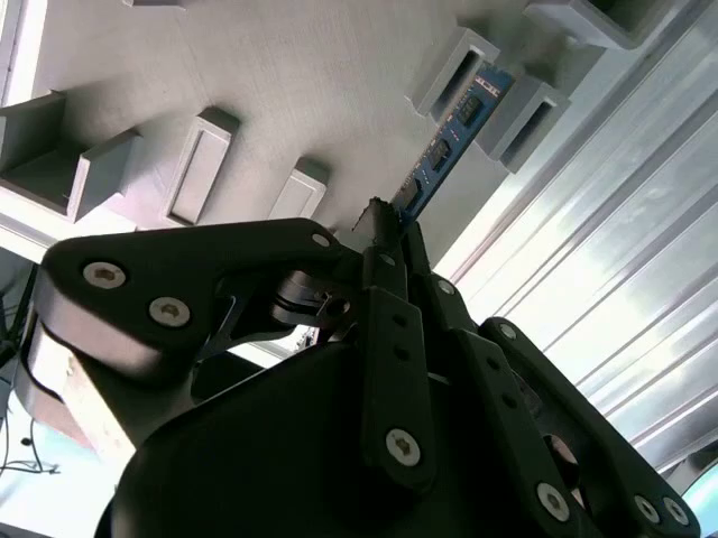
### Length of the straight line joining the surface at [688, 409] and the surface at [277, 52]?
~33.9cm

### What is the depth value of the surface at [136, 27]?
~18.2cm

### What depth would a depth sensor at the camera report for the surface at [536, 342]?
~27.3cm

